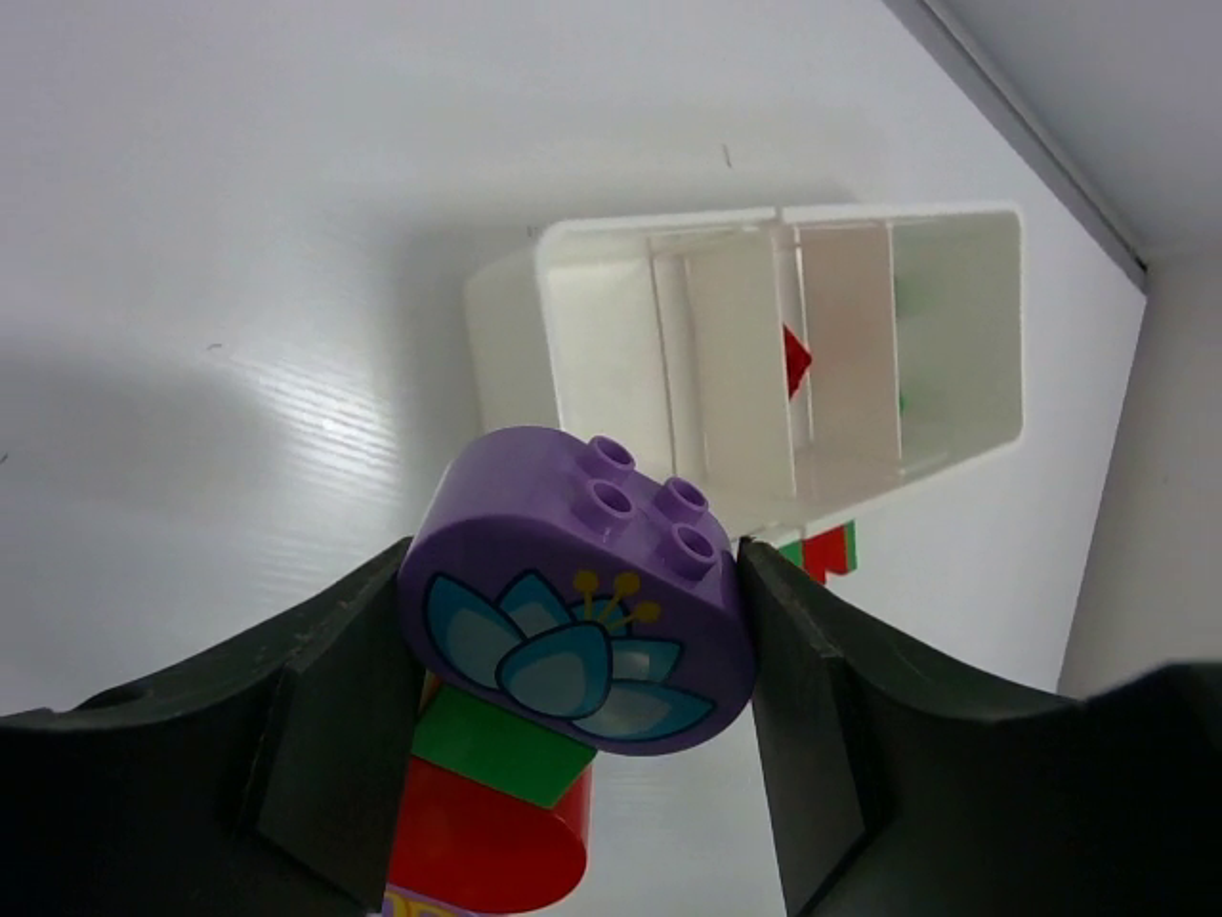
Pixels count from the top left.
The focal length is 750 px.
### Does the purple flower-printed brick near column 569, row 587 measure wider than 0.04 m across?
yes

